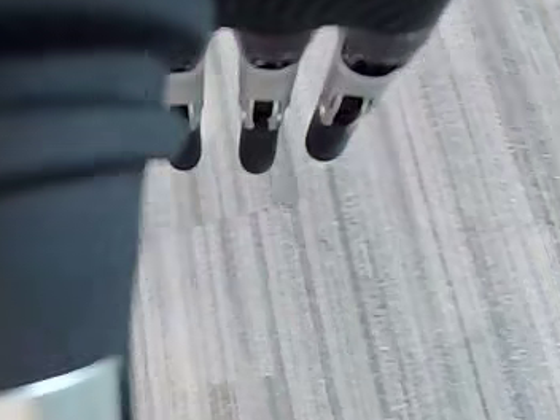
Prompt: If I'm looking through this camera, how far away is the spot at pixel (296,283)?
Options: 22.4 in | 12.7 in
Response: 22.4 in

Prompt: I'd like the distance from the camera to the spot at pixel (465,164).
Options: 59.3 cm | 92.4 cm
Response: 59.3 cm

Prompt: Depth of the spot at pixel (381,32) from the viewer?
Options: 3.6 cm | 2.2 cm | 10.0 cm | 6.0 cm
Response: 10.0 cm

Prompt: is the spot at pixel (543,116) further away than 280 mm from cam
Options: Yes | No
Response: Yes

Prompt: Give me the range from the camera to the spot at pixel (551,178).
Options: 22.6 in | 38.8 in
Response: 22.6 in

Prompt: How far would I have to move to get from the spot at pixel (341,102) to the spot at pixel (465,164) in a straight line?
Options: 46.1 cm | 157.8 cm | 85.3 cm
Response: 46.1 cm

